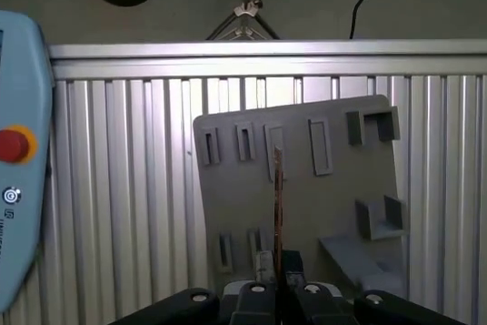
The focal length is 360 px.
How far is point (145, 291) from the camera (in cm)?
38.5
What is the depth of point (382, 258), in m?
0.388
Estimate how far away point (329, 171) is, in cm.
37.0
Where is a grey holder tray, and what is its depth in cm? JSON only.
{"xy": [343, 216], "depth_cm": 38.1}
